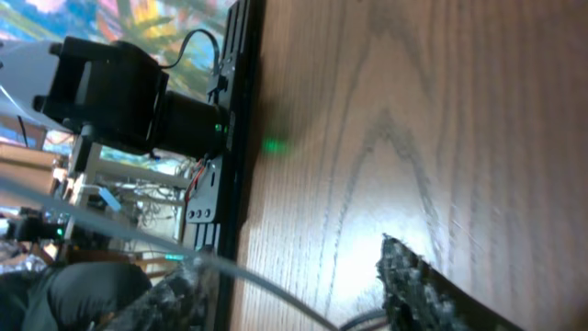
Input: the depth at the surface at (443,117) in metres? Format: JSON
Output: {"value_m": 0.176}
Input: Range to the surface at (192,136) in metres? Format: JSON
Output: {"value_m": 0.306}
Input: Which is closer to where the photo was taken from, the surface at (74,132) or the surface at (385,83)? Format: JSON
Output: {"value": "surface at (385,83)"}
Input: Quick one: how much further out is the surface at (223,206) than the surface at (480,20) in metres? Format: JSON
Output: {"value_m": 0.133}
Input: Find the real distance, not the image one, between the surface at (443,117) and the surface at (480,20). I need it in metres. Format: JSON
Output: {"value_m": 0.060}
